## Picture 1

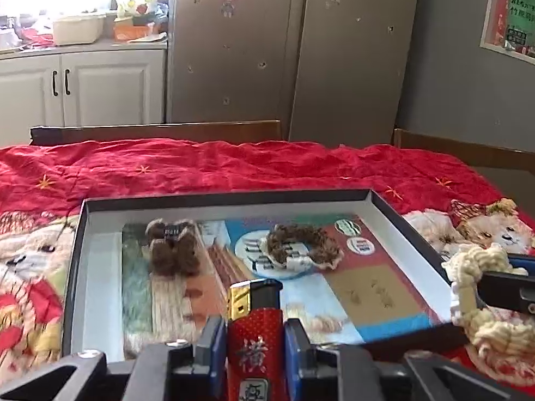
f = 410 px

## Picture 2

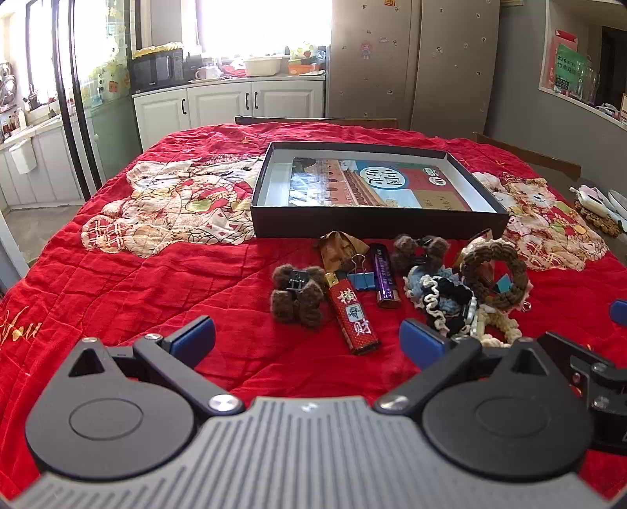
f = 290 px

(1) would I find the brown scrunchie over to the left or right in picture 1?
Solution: left
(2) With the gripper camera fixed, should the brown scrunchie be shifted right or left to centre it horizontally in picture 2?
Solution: left
